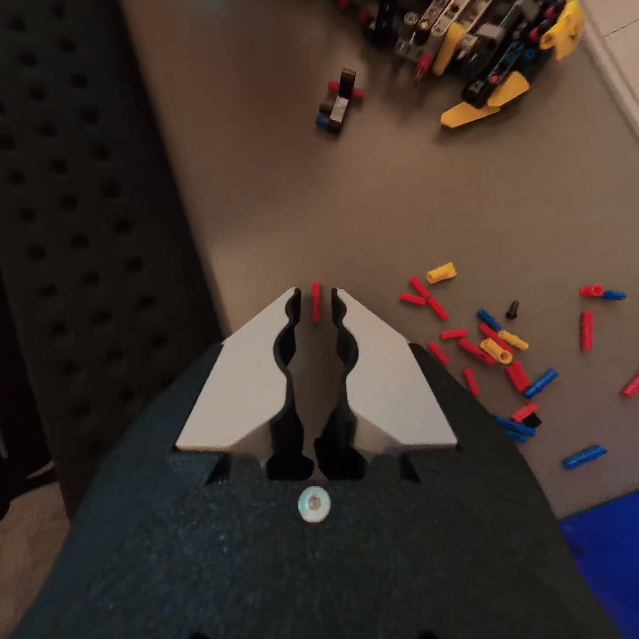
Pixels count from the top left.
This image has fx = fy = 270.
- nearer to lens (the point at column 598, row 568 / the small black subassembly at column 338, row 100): point at column 598, row 568
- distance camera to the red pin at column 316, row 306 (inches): 6.3
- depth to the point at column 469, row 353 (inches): 6.4
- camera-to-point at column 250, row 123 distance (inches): 6.7
